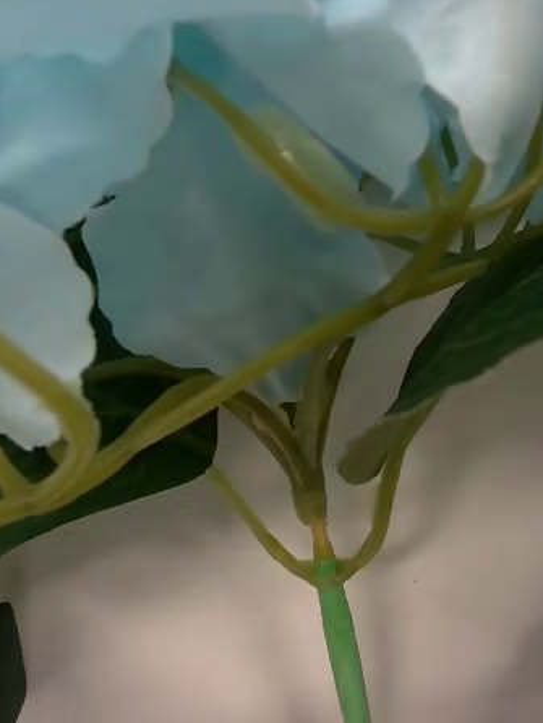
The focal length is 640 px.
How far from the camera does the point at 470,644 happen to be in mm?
112

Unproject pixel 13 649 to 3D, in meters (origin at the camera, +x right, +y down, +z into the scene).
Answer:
(-0.040, 0.045, 0.106)

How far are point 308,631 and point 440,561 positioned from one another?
25 mm

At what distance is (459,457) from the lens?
110mm

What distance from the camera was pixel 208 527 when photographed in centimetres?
11.1

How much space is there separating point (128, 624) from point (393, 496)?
5.0cm

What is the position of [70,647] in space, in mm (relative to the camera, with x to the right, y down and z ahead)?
(-34, 48, 112)

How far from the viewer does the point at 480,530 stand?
11.1cm

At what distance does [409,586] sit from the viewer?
11.1 cm

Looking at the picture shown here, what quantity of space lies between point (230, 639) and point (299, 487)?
37 mm

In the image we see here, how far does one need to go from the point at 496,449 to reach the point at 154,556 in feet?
0.201

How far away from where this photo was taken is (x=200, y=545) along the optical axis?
11.1cm

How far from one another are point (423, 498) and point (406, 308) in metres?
0.033

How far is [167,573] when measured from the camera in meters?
0.112

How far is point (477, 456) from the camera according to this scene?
0.360ft

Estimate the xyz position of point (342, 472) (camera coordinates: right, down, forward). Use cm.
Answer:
(1.2, 1.8, 10.5)

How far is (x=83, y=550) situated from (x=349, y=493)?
0.046 metres

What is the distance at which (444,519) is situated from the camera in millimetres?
110
